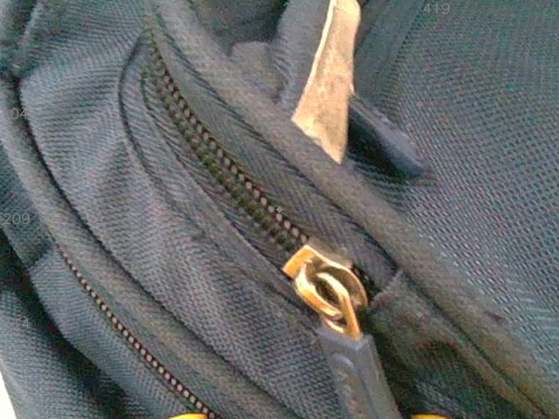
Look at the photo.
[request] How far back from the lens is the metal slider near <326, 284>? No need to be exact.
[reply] Looking through the camera, the metal slider near <326, 284> is about 82 mm away.
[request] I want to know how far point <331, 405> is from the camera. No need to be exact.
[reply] The camera's distance to point <331, 405> comes out to 86 mm.
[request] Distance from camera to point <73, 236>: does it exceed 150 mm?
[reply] No
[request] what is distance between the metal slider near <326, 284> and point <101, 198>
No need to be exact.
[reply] The direct distance between the metal slider near <326, 284> and point <101, 198> works out to 48 mm.
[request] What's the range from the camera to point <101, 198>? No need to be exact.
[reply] From the viewpoint of this photo, point <101, 198> is 100 mm away.
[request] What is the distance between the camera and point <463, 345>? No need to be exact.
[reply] The depth of point <463, 345> is 81 mm.
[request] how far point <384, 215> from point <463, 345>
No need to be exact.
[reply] The straight-line distance between point <384, 215> and point <463, 345> is 25 mm.
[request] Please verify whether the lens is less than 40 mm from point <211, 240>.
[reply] No
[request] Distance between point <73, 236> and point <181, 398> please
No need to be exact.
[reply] A string stretched from point <73, 236> to point <181, 398> would measure 36 mm.
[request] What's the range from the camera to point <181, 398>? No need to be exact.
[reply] In this image, the depth of point <181, 398> is roughly 93 mm.
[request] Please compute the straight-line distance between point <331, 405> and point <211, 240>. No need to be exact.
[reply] The estimated distance from point <211, 240> to point <331, 405> is 35 mm.
